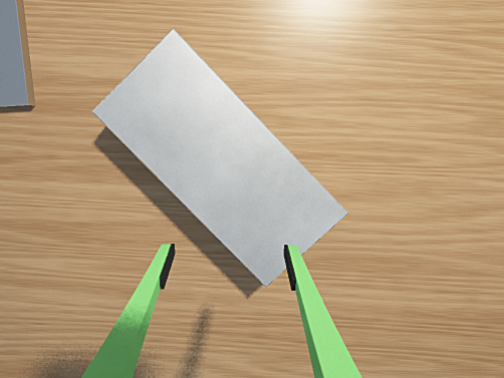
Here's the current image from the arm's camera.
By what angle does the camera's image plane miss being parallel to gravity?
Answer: approx. 81 deg
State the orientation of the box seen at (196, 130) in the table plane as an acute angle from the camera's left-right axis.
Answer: approx. 46 deg
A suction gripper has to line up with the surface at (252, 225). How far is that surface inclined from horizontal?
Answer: approx. 0 deg
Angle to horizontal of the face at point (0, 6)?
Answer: approx. 0 deg
